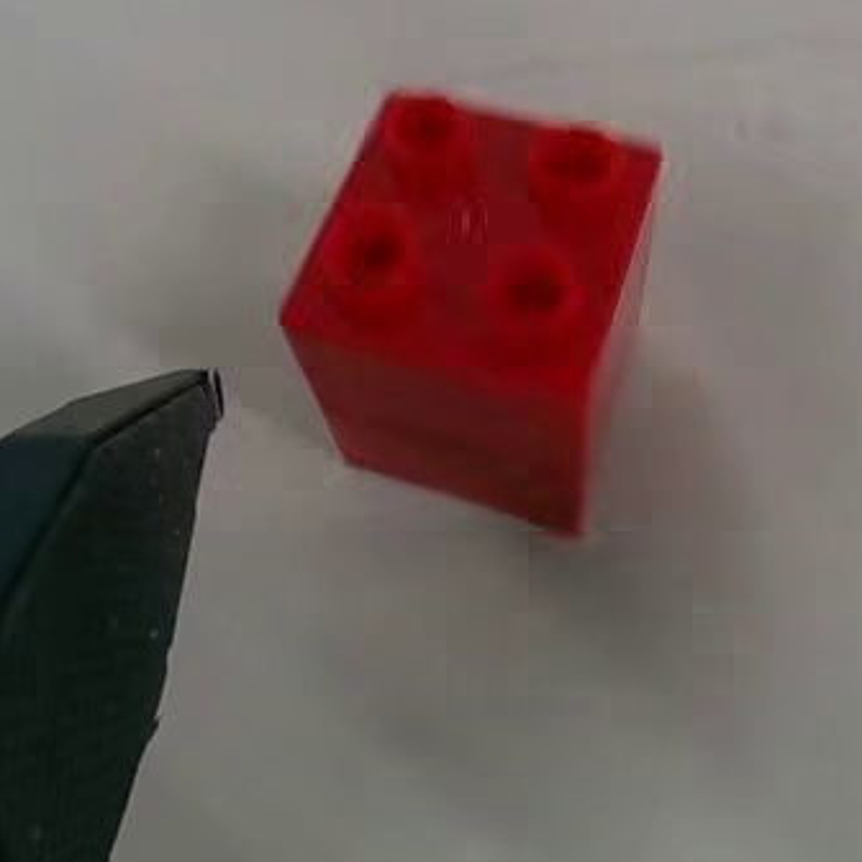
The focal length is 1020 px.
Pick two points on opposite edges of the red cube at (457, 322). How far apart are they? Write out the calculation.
Physical size ≈ 4.8 cm
Edge pixels: (414, 483), (513, 116)
Apparent size = √((513 − 414)² + (483 − 116)²) = 380 px
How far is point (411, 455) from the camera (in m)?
0.12
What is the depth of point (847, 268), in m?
0.15
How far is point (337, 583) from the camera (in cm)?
12.7
